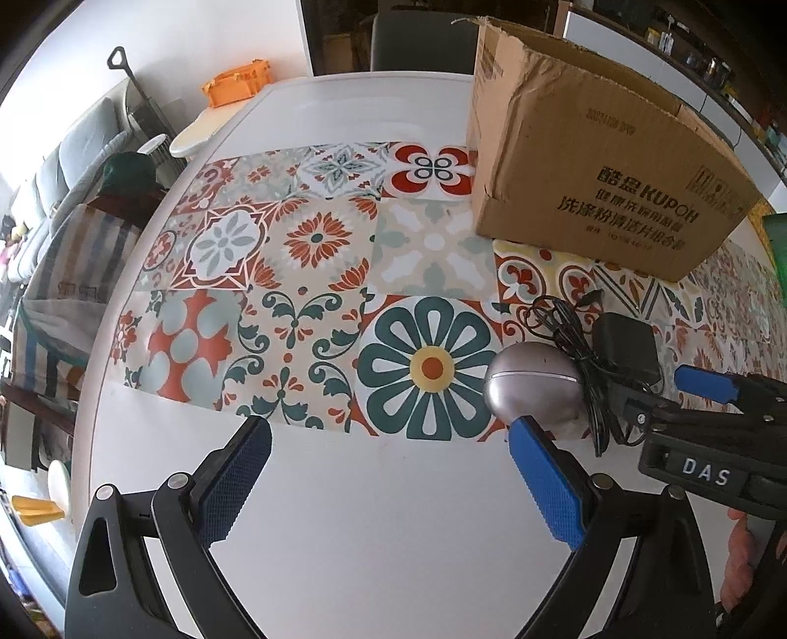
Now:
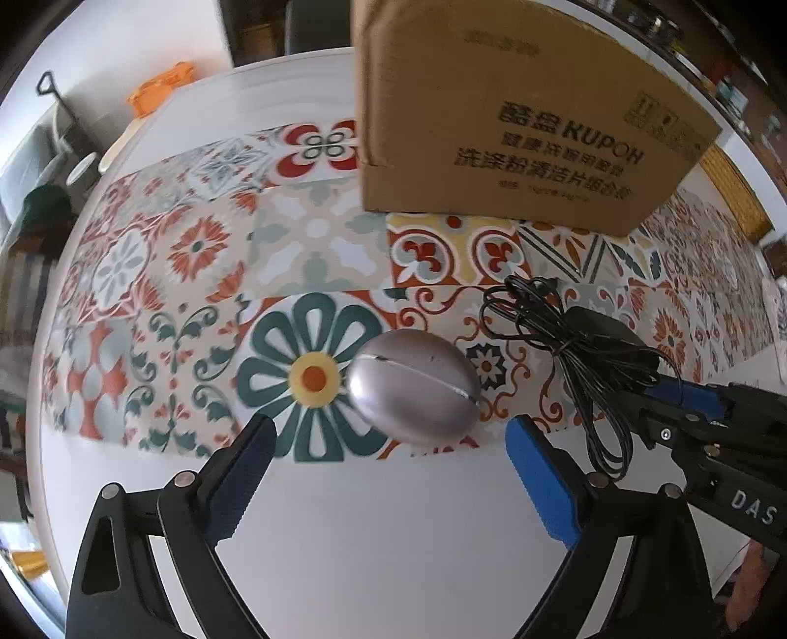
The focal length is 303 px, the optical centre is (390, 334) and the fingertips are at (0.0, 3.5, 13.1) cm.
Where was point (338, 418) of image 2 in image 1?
[450, 403]
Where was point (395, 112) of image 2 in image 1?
[524, 161]
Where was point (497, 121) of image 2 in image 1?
[595, 180]
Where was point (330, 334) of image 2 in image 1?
[447, 333]
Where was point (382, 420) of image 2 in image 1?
[503, 410]
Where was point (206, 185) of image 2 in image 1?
[321, 183]
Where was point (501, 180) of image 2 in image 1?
[589, 225]
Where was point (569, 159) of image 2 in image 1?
[642, 215]
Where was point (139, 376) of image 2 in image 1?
[248, 346]
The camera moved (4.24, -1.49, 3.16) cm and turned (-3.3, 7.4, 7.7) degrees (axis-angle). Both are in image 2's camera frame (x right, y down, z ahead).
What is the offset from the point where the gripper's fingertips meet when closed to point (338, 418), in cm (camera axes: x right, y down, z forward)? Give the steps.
In image 1: (450, 403)
Lens distortion: small
Without the rotation = (450, 403) rotated by (3.3, -7.4, -7.7) degrees = (417, 378)
Disparity in x = 417 − 338 = 79 px
Pixels from centre = 417 − 390 = 27 px
Depth = (focal length × move right − pixels from centre × move ahead) ÷ disparity = (303 × 4.24 − 27 × 3.16) ÷ 79 = (1284.72 − 85.32) ÷ 79 = 1199.4 ÷ 79 = 15.2 cm
Right of the camera ≈ -2.7 cm
Down from the camera ≈ 4.4 cm
Offset = (right, down, depth) − fingertips = (-2.7, 4.4, 15.2) − (0.0, 3.5, 13.1) = (-2.7, 0.9, 2.1) cm
Between the fingers? no
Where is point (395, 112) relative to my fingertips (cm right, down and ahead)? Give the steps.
In image 1: (524, 161)
Lens distortion: too large to triangulate
Depth ≈ 11.2 cm
Right of the camera ≈ 0.2 cm
Down from the camera ≈ -10.2 cm
Offset = (right, down, depth) − fingertips = (0.2, -10.2, 11.2) − (0.0, 3.5, 13.1) = (0.2, -13.7, -1.9) cm
Between the fingers? no
